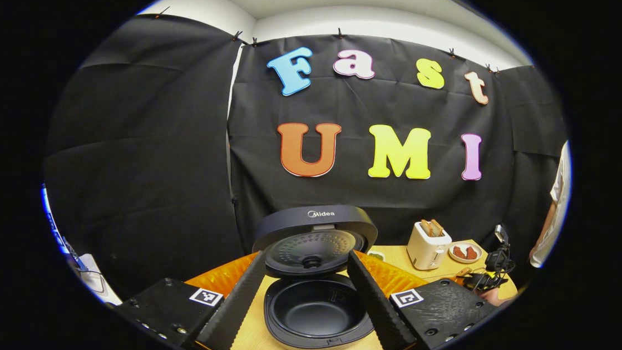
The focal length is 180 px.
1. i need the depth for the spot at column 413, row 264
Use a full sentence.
By my estimate, the spot at column 413, row 264 is 0.525 m from the camera.
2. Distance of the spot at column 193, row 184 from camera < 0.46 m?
no
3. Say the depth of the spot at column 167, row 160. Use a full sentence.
The range from the camera to the spot at column 167, row 160 is 0.584 m.
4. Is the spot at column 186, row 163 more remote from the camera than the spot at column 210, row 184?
no
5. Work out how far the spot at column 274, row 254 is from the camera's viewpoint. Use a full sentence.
The spot at column 274, row 254 is at a depth of 0.298 m.
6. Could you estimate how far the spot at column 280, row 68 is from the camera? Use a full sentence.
In this image, the depth of the spot at column 280, row 68 is roughly 0.835 m.
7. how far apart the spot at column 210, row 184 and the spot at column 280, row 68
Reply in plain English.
Straight-line distance, the spot at column 210, row 184 to the spot at column 280, row 68: 0.815 m.
